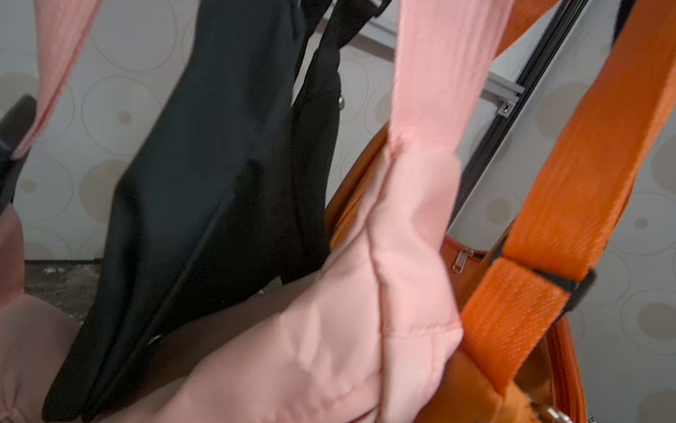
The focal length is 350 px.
Prompt: Is the pink bag @ 258,395 more in the foreground than point 561,395? Yes or no?
Response: yes

Prompt: How much distance separates the camera from point 66,298 in centimeters?
Response: From the viewpoint of this photo, point 66,298 is 42.3 centimeters away.

Prompt: Which is at less depth: point 18,54 or point 149,245?
Response: Of point 18,54 and point 149,245, the shallower in depth is point 149,245.

